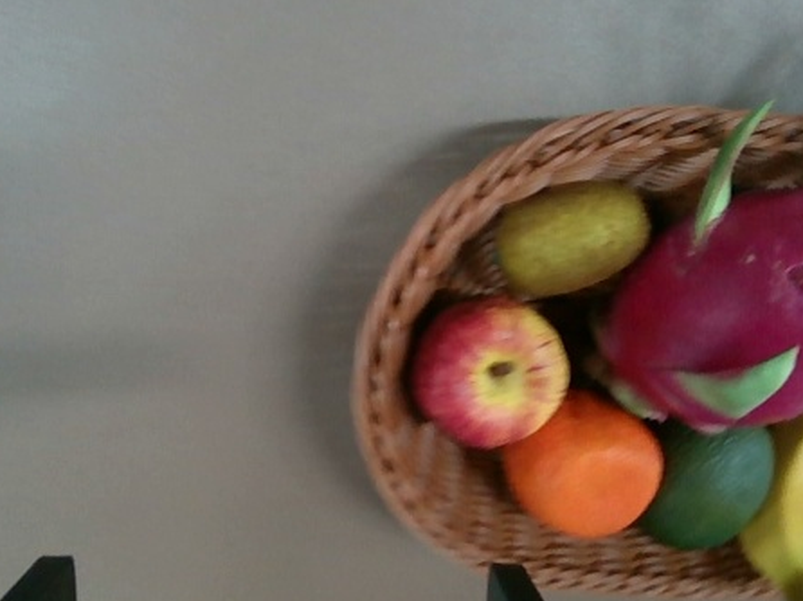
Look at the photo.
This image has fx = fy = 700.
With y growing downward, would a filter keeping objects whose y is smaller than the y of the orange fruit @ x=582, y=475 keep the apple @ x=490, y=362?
yes

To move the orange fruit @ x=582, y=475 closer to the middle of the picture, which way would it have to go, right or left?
left

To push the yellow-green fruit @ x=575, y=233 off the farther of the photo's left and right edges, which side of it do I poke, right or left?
right

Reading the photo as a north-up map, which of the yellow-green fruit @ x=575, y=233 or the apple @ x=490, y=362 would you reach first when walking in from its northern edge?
the yellow-green fruit

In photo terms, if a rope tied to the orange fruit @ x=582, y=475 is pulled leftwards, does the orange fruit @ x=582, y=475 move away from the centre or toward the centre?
toward the centre

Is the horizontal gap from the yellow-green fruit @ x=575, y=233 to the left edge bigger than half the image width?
yes

